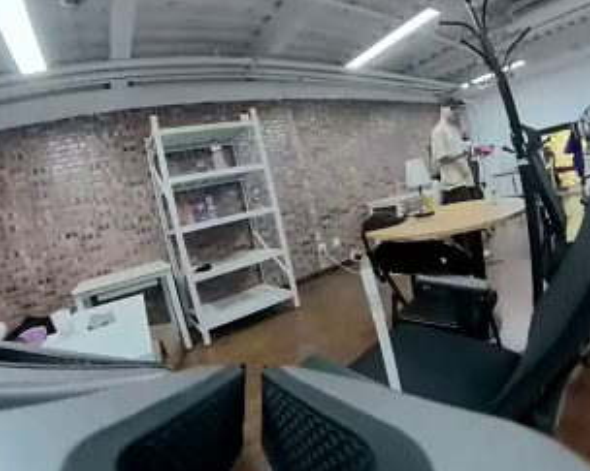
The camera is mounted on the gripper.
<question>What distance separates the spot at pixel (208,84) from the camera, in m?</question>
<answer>2.89 m</answer>
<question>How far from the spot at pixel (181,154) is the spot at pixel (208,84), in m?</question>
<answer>0.89 m</answer>
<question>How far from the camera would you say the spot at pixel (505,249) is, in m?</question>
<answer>3.04 m</answer>
